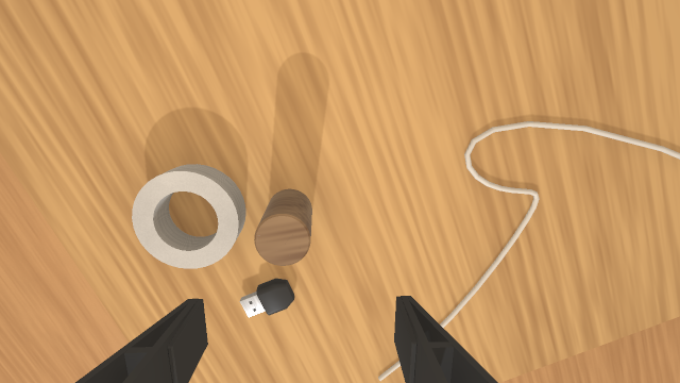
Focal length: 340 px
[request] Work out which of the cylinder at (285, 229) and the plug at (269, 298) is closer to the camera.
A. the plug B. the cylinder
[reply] B
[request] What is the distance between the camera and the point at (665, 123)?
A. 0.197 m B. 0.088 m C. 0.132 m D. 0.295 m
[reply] A
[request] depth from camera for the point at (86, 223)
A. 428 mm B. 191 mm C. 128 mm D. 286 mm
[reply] B
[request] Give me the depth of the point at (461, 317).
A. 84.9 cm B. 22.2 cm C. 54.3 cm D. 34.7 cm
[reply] B
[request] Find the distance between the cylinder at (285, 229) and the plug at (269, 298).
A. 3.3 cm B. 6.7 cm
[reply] B
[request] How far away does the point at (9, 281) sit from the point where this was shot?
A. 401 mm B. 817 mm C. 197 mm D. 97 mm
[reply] C
